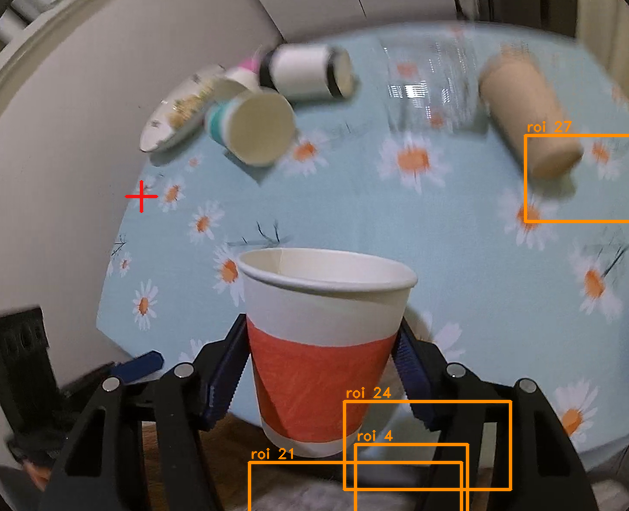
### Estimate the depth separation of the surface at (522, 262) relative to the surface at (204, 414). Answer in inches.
3

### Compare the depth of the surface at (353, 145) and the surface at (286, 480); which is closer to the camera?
surface at (353, 145)

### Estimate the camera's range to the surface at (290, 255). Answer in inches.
5

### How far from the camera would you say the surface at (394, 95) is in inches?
9

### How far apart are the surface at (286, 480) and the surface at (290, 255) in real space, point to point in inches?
18

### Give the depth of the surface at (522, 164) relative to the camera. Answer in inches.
6

